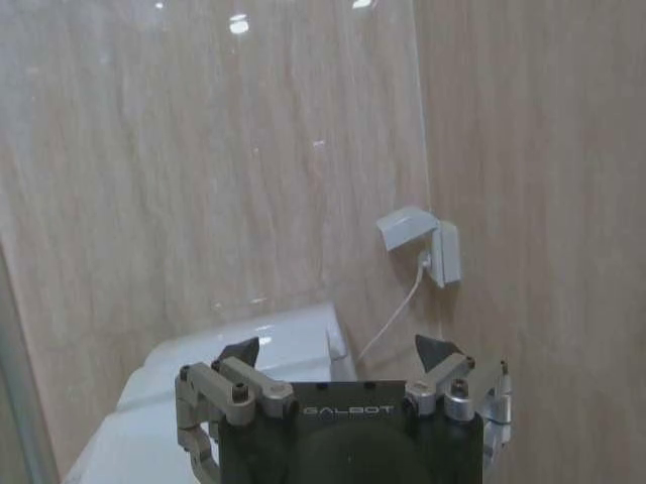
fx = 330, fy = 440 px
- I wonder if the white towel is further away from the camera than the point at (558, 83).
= not in the image
